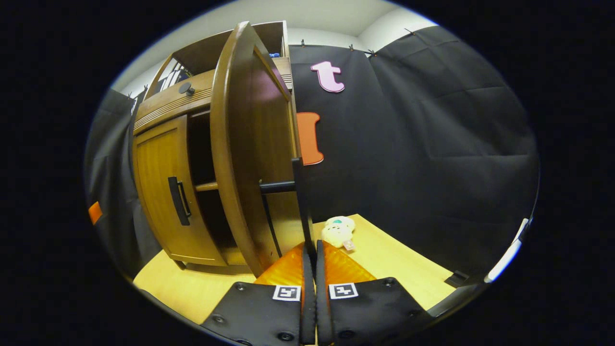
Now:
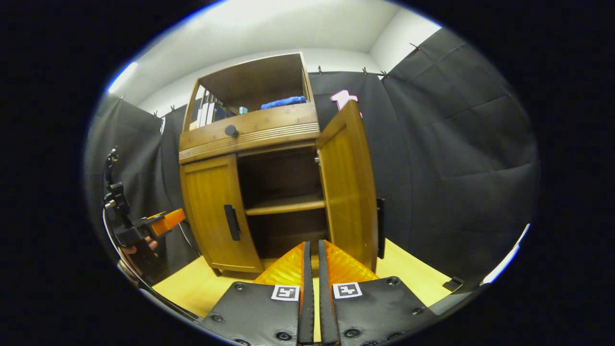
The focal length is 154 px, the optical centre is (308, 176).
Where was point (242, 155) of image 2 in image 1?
[194, 116]
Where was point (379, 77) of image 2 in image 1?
[366, 54]
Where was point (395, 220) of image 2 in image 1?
[381, 200]
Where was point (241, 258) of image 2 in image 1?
[198, 248]
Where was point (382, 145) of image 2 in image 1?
[364, 119]
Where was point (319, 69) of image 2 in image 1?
[302, 42]
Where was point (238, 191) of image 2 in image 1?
[186, 159]
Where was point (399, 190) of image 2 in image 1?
[382, 168]
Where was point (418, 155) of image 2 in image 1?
[404, 132]
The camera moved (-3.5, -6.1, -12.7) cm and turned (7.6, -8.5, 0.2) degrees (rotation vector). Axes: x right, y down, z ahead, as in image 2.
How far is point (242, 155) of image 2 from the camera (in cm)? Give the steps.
In image 1: (194, 116)
Lens distortion: too large to triangulate
Estimated depth: about 51.2 cm
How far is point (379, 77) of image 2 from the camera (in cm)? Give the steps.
In image 1: (366, 54)
Lens distortion: too large to triangulate
Estimated depth: about 118.2 cm
